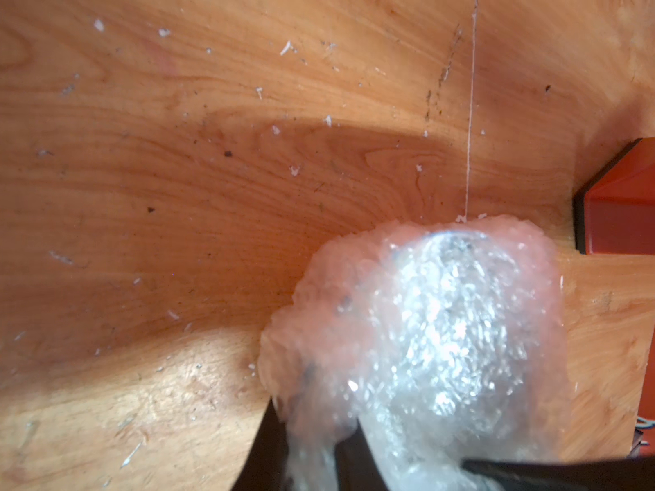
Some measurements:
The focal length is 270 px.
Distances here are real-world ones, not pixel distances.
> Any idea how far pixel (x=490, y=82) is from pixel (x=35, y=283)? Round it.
10 inches
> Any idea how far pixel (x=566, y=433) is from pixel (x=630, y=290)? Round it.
8 inches
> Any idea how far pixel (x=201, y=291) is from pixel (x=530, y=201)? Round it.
10 inches
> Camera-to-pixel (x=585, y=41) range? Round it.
10 inches
